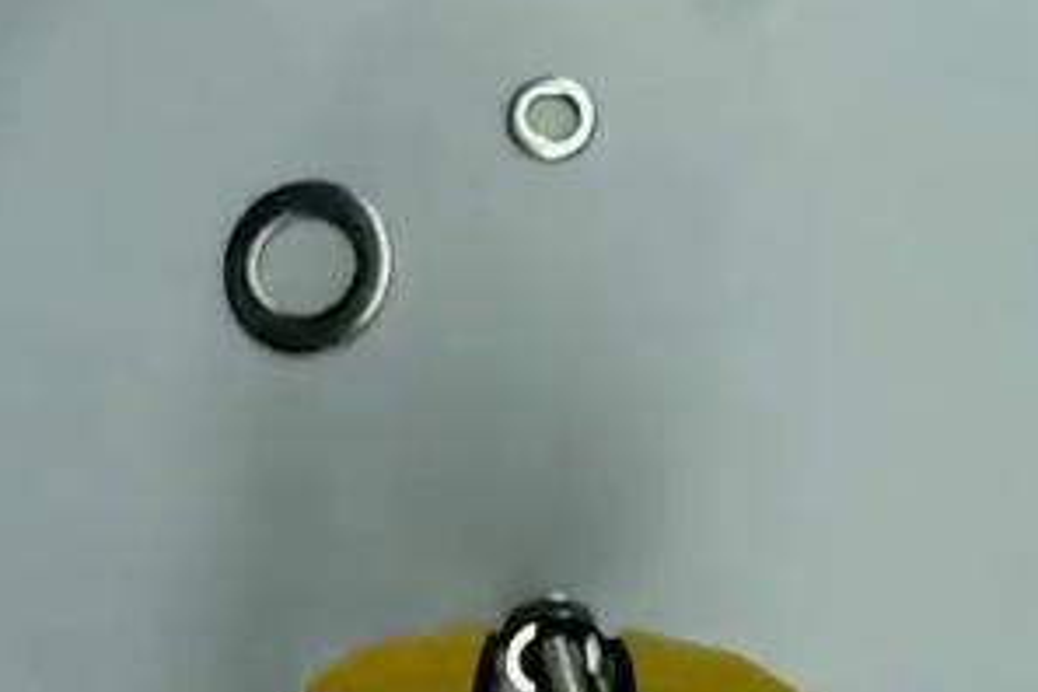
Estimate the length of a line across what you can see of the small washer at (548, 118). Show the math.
Actual size ≈ 1.9 cm
Edges: (508, 118), (595, 118)
Size in the image = 595 - 508 = 87 px
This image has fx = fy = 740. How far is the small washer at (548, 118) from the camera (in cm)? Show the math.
Depth = focal length · actual size / size in the image = 740 · 1.9 / 87 = 16.2 cm
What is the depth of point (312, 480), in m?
0.142
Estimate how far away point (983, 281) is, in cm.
15.3
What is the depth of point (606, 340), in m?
0.148
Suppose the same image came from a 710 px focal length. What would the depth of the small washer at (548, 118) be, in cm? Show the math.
Depth = focal length · actual size / size in the image = 710 · 1.9 / 87 = 15.5 cm
